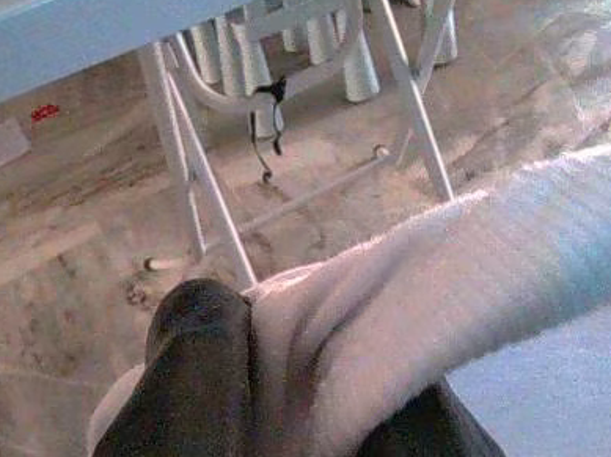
Prompt: I want the one farther from the camera, pixel (391, 57) or pixel (578, 123).
A) pixel (578, 123)
B) pixel (391, 57)
Response: A) pixel (578, 123)

Prompt: Depth to pixel (5, 329), please.
A) 119 cm
B) 207 cm
C) 68 cm
D) 39 cm
Response: A) 119 cm

Prompt: Compare pixel (368, 305) with pixel (36, 431): which one is closer to the camera?
A) pixel (368, 305)
B) pixel (36, 431)
Response: A) pixel (368, 305)

Prompt: distance camera pixel (98, 52)
A) 69 cm
B) 133 cm
C) 36 cm
Response: C) 36 cm

Prompt: How much distance lies between pixel (368, 305) and pixel (5, 329), point to point?
A) 252 cm
B) 495 cm
C) 129 cm
D) 971 cm
Response: C) 129 cm

Prompt: What's the distance from my viewpoint to pixel (101, 263)?
A) 258 cm
B) 128 cm
Response: B) 128 cm

Prompt: need distance pixel (98, 52) to pixel (578, 123)
A) 114 cm
B) 249 cm
Response: A) 114 cm

